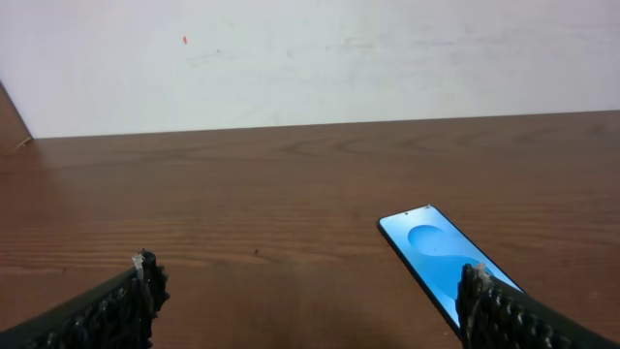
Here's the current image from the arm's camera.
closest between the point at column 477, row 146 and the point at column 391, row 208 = The point at column 391, row 208
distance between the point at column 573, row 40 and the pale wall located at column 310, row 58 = 46.3 centimetres
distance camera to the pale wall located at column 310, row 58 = 55.3 centimetres
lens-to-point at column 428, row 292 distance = 27.6 centimetres
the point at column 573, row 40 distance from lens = 54.6 centimetres
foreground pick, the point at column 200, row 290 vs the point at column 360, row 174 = The point at column 200, row 290
